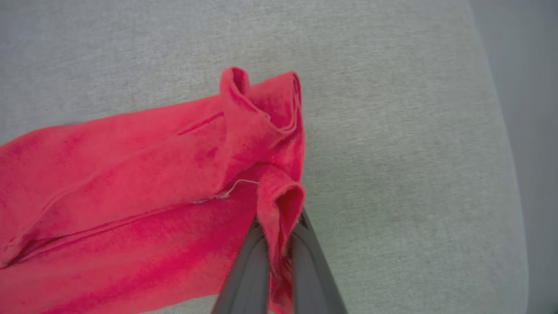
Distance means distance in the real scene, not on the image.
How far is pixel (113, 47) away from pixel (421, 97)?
23.2cm

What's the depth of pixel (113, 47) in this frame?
15.8cm

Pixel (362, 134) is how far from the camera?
15.2cm

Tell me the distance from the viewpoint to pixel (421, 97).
15.4cm

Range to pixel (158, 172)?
13.8cm

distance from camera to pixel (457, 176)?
14.9cm

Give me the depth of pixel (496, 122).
15.2cm

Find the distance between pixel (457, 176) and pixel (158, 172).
20.5cm

